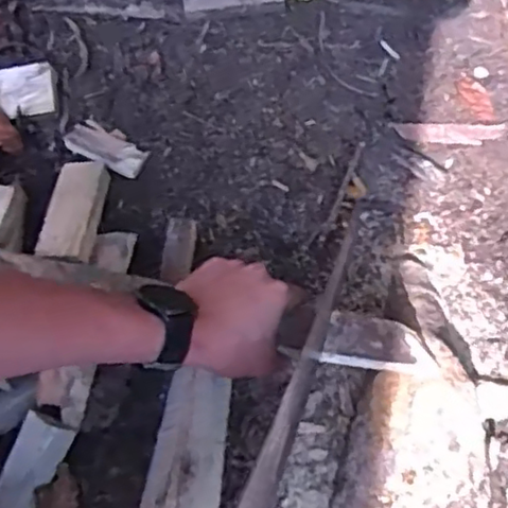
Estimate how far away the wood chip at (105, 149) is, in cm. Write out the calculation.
Edges: (67, 131), (143, 167)
True span ≈ 8.2 cm
Span in pixels = √((143 − 67)² + (167 − 131)²) = 84 px
Focal length ≈ 700 px
Distance = focal length × true span / span in pixels = 700 × 8.2 / 84 = 68.3 cm
